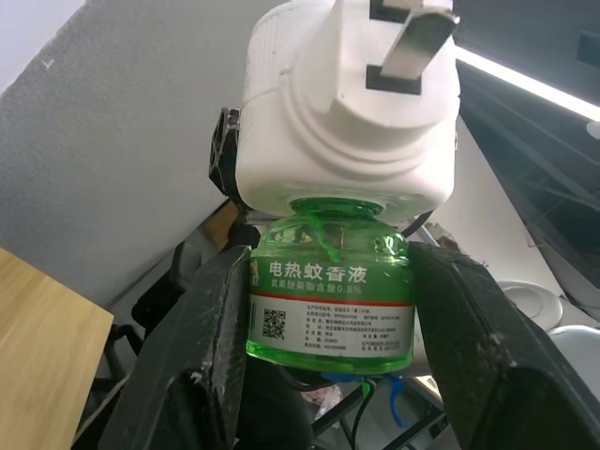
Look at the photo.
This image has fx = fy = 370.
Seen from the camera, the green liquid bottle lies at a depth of 8 cm.
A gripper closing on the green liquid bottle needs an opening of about 4 cm.
